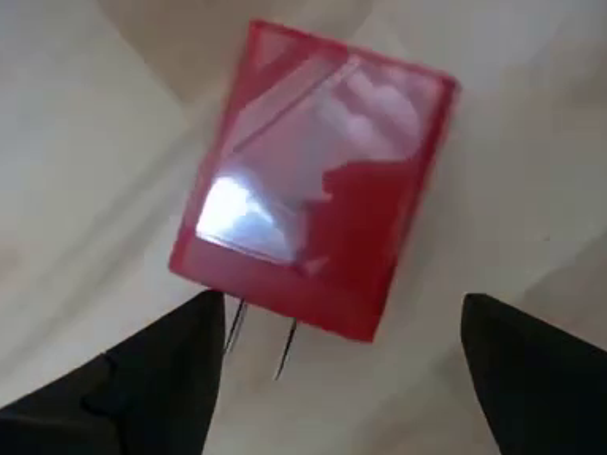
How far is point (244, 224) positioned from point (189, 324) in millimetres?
27

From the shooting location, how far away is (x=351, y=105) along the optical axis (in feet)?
0.338

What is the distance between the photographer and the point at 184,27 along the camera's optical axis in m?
0.136

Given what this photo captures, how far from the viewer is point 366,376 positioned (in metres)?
0.131

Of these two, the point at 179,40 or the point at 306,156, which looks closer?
the point at 306,156

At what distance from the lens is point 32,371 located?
0.142 meters

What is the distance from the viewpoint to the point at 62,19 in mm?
140

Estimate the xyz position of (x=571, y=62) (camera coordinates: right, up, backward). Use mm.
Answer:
(65, 40, -124)

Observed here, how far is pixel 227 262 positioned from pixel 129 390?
45mm

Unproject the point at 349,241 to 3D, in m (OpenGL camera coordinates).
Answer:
(0.009, -0.003, -0.103)

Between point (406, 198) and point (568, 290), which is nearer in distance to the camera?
point (406, 198)

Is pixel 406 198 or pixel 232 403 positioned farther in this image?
pixel 232 403

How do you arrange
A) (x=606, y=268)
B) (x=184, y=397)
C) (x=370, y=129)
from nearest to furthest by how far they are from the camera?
1. (x=184, y=397)
2. (x=370, y=129)
3. (x=606, y=268)

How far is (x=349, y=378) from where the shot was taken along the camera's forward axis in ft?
0.431

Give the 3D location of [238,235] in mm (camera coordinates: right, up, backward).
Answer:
(-13, -2, -106)

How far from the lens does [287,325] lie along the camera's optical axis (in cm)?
13.3

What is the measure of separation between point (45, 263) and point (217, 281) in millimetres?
65

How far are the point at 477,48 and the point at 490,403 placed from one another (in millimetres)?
84

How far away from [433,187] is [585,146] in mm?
37

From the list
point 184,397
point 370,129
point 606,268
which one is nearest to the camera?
point 184,397

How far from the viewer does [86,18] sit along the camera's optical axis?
13.9 cm

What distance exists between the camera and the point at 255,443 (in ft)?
0.441

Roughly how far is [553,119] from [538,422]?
3.02 inches
